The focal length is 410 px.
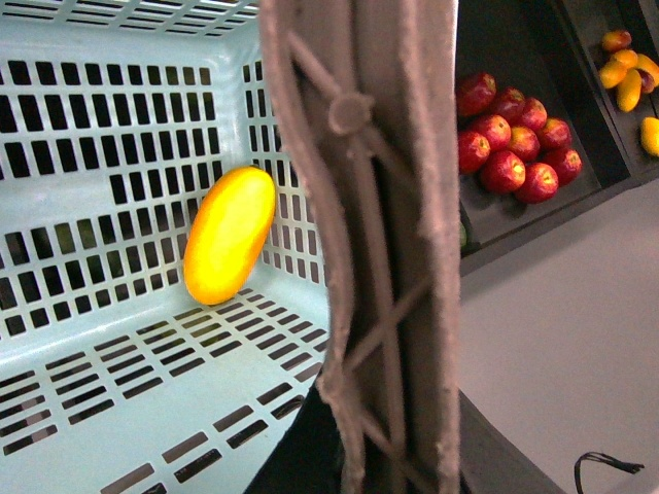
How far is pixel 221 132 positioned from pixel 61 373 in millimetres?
203

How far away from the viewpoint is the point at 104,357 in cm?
27.7

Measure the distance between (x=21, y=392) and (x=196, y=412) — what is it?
11.5 cm

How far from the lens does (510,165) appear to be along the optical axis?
0.740m

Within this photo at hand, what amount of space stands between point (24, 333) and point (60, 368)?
0.035 meters

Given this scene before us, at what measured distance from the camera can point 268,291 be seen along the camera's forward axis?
13.40 inches

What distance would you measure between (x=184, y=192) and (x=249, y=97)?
0.089 metres

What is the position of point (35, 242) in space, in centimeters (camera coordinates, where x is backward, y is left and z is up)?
(-26.7, 19.2, 0.7)

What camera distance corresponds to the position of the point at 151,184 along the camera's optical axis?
0.994ft

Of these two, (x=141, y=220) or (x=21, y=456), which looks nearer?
(x=21, y=456)

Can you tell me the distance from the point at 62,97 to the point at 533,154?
0.783 metres

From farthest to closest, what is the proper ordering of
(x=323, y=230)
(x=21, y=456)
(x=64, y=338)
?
(x=64, y=338), (x=21, y=456), (x=323, y=230)

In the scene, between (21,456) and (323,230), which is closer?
(323,230)

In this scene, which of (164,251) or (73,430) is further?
(164,251)

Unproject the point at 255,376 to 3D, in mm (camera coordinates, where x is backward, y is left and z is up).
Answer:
(-254, 45, -76)

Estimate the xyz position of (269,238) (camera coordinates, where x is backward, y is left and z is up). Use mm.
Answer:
(-339, 49, 12)

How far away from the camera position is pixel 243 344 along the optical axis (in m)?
0.282

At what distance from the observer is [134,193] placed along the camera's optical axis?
0.982ft

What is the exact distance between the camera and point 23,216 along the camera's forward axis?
0.257m

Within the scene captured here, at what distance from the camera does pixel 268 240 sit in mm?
340

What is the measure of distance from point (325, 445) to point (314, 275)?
242 millimetres

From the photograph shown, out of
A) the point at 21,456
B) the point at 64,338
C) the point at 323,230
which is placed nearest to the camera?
the point at 323,230

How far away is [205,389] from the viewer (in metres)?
0.245
